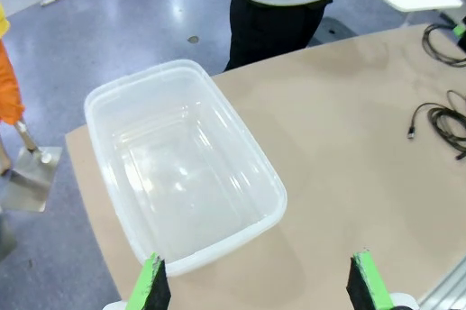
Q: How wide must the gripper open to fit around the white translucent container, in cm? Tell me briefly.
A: Close to 21.1 cm.
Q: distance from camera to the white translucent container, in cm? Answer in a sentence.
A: It's 53.3 cm away.
